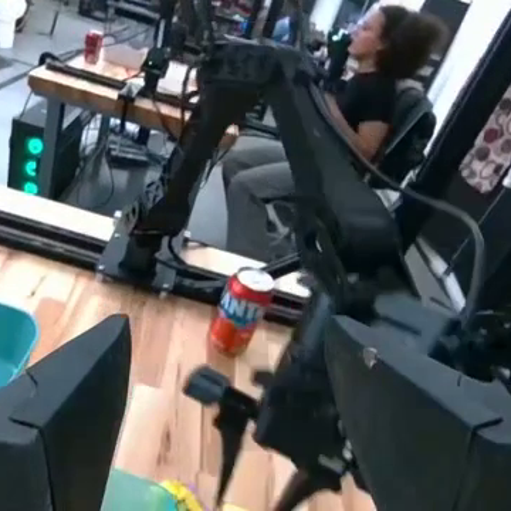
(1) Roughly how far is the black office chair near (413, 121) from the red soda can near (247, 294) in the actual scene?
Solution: 1.710 meters
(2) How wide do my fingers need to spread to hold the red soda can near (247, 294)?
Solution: 0.063 meters
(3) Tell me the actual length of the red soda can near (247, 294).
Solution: 0.132 meters
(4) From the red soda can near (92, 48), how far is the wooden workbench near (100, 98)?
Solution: 0.497 meters
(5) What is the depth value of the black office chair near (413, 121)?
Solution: 1.948 meters
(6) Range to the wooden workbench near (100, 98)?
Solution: 1.660 meters
